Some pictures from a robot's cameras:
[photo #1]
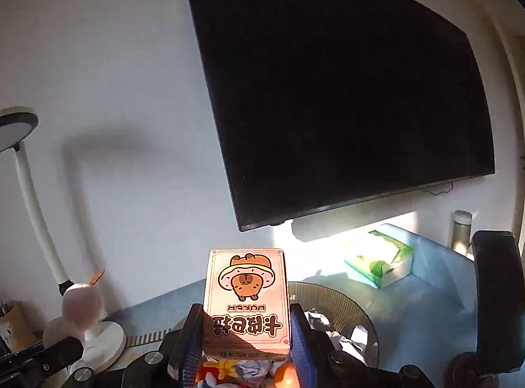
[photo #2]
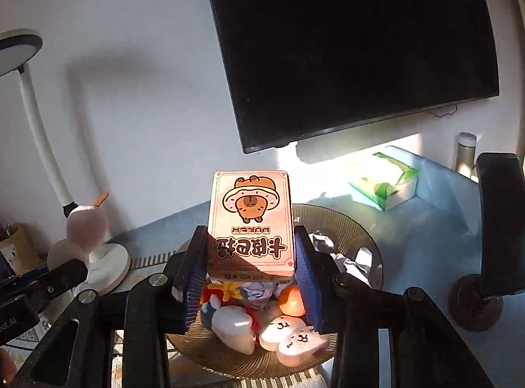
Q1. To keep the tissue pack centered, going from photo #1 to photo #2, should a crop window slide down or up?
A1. up

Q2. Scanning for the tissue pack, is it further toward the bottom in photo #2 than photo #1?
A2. no

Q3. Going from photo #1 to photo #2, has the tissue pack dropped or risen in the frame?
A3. risen

